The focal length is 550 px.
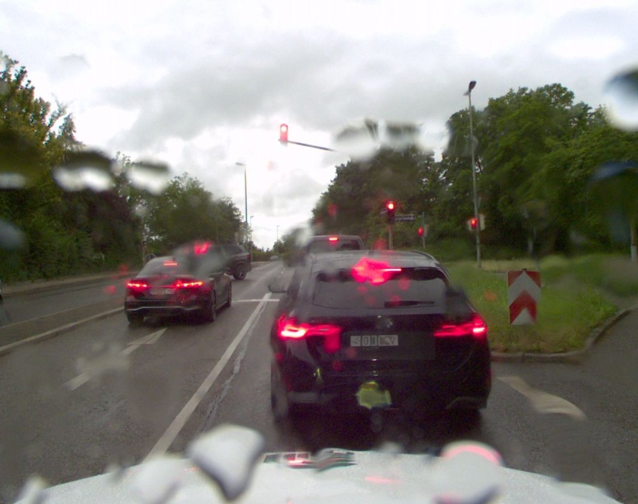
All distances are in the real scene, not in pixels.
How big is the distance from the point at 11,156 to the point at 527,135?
39003 mm

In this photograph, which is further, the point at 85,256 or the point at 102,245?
the point at 102,245

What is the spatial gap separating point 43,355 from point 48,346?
1028 mm

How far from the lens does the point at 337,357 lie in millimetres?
4280

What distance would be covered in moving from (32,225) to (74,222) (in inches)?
224

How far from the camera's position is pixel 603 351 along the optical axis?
7.42 meters

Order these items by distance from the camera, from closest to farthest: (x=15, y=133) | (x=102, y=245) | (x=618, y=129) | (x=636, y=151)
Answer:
(x=636, y=151) → (x=618, y=129) → (x=15, y=133) → (x=102, y=245)

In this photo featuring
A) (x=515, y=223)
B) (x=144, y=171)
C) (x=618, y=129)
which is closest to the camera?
(x=618, y=129)

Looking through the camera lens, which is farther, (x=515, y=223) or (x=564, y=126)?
(x=515, y=223)

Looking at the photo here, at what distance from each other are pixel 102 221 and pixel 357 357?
39430 mm

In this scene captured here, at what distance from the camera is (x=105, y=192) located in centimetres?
3978

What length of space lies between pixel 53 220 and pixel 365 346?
36603 mm

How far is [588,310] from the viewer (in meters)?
9.55

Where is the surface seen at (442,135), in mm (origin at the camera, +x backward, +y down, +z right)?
(-53928, -11276, 11969)

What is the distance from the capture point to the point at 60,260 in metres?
32.7

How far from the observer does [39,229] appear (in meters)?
31.0

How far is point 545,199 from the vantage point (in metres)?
19.4

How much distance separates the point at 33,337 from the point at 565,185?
1820 cm

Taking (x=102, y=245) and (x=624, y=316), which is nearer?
(x=624, y=316)

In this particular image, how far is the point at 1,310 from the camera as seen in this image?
1312cm

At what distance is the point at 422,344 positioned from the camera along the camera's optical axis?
13.9 ft

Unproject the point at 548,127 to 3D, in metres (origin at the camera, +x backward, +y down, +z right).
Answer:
(-41.47, -9.22, 17.01)

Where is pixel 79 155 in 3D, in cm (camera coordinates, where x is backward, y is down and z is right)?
(-3808, -674, -1696)
